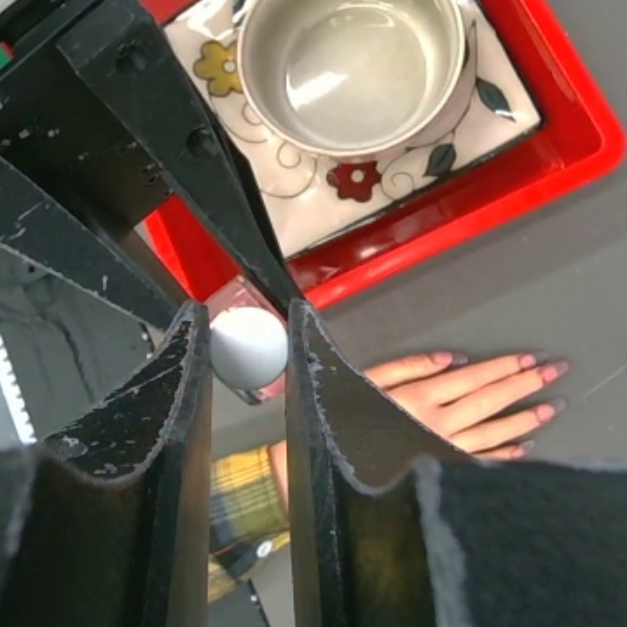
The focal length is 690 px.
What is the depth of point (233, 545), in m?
0.438
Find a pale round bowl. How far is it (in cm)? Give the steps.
Pixel: (351, 42)
Edge pixels: (238, 50), (463, 50)
Size in pixels = 463 − 238 = 225 px
Real size ≈ 14.4 cm
Distance from the camera = focal length × real size ÷ size in pixels = 690 × 14.4 ÷ 225 = 44.2 cm
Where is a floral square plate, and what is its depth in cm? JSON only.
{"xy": [320, 198], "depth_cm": 48.2}
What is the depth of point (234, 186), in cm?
19.7
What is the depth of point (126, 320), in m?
0.533
